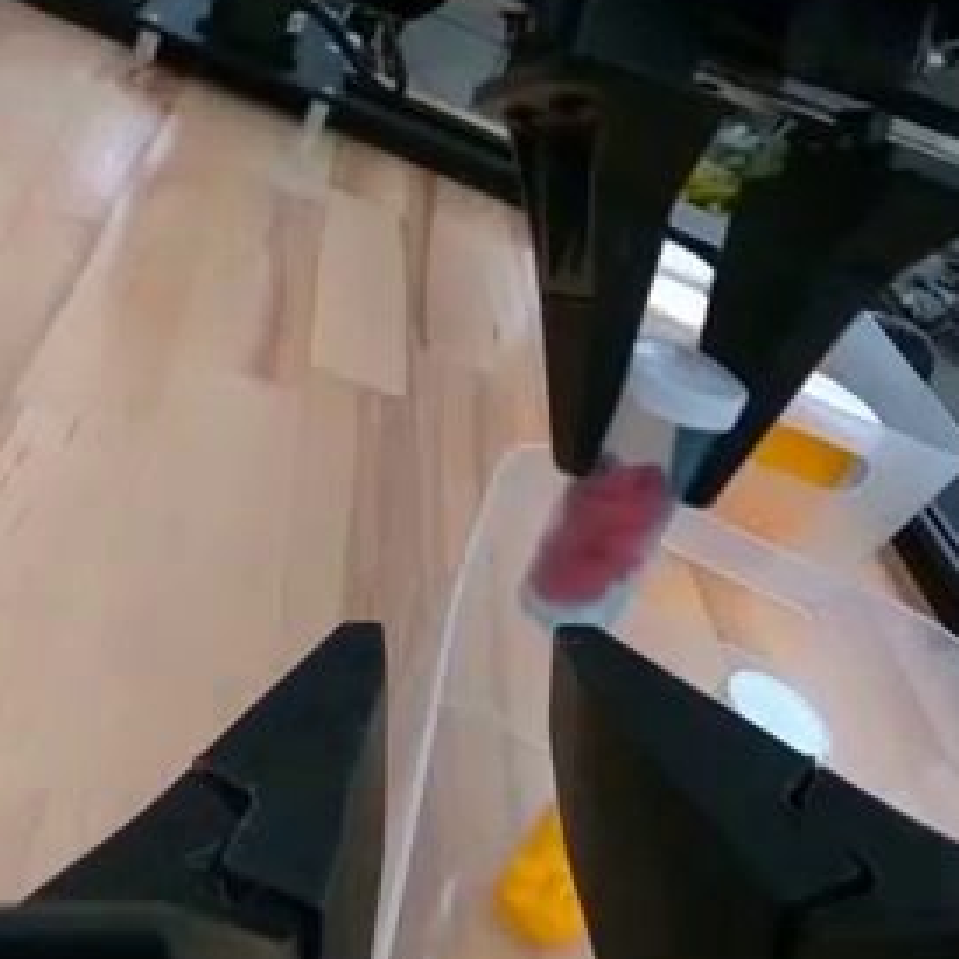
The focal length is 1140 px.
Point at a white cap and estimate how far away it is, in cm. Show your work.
Location: (680, 383)
Endpoints: (634, 361), (737, 413)
Size in pixels = √((737 − 634)² + (413 − 361)²) = 115 px
True size ≈ 2.3 cm
Depth = focal length × true size ÷ size in pixels = 1140 × 2.3 ÷ 115 = 22.8 cm
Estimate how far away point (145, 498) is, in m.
0.343
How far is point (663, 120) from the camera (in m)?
0.204
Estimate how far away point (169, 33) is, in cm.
66.3
